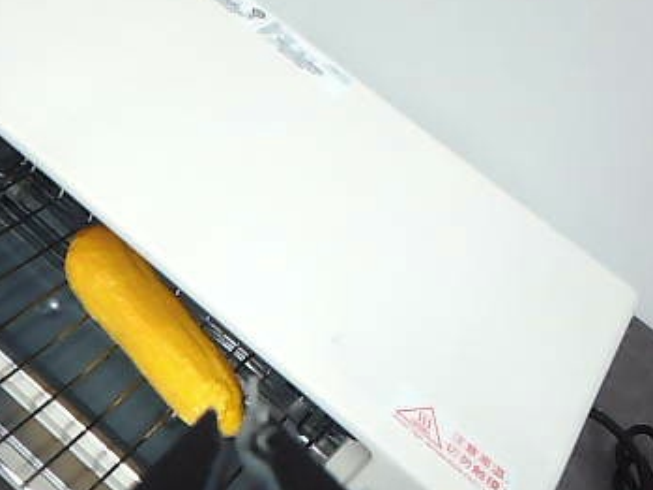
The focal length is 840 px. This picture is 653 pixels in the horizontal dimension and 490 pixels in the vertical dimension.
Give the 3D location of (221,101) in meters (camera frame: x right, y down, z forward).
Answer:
(-0.052, -0.071, 0.414)

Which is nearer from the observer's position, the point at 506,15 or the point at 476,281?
the point at 476,281

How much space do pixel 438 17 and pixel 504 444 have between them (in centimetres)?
52.1

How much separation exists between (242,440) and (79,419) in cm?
36.4

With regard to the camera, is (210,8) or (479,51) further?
(479,51)

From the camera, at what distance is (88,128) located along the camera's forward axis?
36.0cm

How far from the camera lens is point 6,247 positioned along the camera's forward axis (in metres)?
0.511

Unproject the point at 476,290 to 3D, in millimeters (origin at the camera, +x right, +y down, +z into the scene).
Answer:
(69, 22, 402)

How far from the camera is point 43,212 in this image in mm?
531

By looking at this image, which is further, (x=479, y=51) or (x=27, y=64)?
(x=479, y=51)

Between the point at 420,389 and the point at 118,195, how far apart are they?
0.477 feet

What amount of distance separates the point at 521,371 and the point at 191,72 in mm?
212

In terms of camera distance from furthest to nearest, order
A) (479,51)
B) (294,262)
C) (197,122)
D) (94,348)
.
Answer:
(479,51), (94,348), (197,122), (294,262)

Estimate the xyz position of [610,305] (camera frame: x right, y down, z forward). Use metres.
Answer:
(0.142, 0.031, 0.443)

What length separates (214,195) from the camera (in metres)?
0.365

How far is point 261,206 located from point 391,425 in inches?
4.50

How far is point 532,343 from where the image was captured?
39.4 cm

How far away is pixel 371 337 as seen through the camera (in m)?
0.349

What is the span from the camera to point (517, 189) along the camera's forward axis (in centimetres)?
82.7

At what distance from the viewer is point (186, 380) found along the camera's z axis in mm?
383

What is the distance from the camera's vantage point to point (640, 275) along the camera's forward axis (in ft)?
2.662

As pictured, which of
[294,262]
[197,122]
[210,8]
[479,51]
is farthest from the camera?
[479,51]

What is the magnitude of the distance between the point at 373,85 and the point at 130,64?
0.472 meters
